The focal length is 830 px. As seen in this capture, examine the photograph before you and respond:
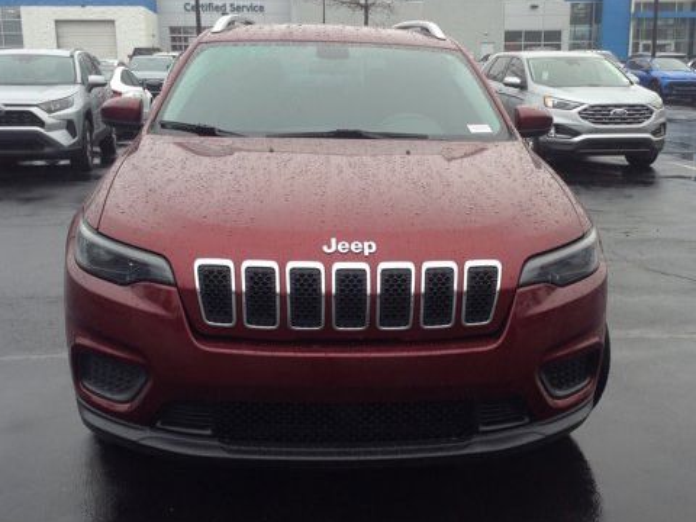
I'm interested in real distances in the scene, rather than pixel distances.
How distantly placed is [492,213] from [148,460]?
1.66 metres

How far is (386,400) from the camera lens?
259 cm

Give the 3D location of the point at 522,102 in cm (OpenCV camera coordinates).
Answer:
(268, -244, 1259)

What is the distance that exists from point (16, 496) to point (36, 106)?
8752mm

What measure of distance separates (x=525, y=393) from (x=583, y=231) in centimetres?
69

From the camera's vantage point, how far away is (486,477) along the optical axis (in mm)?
3170

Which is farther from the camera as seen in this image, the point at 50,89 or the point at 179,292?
the point at 50,89

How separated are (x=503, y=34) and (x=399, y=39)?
58001 millimetres

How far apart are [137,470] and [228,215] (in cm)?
113

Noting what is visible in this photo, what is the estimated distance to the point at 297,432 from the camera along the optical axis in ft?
8.70

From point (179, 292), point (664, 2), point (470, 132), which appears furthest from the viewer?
point (664, 2)

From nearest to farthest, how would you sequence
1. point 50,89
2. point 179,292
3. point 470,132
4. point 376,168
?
point 179,292 → point 376,168 → point 470,132 → point 50,89

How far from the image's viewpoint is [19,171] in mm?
12059

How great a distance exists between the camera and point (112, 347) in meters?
2.73

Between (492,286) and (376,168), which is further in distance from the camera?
(376,168)

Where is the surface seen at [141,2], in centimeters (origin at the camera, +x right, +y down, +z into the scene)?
(-1450, -1817, 5824)

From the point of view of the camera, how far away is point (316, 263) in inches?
102

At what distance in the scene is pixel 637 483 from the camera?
123 inches

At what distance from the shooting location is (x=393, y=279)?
260 cm

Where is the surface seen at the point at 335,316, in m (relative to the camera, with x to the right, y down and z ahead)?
(-0.04, 0.17, 2.58)

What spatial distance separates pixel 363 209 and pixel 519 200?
2.01 ft

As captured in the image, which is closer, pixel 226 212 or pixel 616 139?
pixel 226 212

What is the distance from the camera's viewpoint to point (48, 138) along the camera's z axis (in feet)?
35.7
